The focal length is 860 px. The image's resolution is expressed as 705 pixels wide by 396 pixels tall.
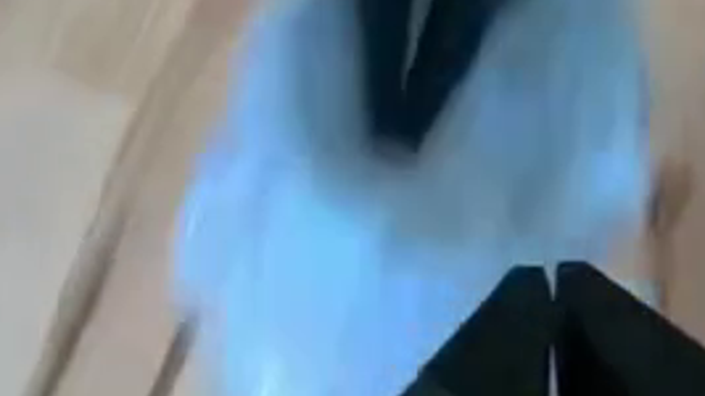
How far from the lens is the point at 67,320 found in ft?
0.928

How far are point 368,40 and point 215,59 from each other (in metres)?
0.144

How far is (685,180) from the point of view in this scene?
28.6cm

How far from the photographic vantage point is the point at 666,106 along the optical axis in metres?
0.300

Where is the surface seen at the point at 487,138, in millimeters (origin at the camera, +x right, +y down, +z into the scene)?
(30, -13, 188)

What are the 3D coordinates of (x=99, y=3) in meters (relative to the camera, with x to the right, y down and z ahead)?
(-0.090, -0.070, 0.324)

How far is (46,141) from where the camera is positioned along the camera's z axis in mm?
305

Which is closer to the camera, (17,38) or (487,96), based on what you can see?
(487,96)

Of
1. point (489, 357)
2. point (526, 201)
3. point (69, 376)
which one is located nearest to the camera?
point (489, 357)

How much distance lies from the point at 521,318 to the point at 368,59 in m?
0.107

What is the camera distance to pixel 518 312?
88mm

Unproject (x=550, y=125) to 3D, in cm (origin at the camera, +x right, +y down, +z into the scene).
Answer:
(4.5, -1.6, 18.8)

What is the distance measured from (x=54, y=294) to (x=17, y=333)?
15 millimetres

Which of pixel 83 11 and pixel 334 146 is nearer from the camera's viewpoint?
pixel 334 146

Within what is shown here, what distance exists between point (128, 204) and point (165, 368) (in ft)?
0.186

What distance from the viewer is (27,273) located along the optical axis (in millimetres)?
289

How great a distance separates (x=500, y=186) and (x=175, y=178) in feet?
0.477

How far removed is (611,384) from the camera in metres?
0.077

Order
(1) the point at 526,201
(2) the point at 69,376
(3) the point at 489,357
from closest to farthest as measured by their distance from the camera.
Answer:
(3) the point at 489,357 → (1) the point at 526,201 → (2) the point at 69,376

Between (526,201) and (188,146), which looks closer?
(526,201)

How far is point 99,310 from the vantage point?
28.4cm

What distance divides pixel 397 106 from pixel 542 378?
118mm

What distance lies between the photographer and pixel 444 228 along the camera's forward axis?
0.601 feet
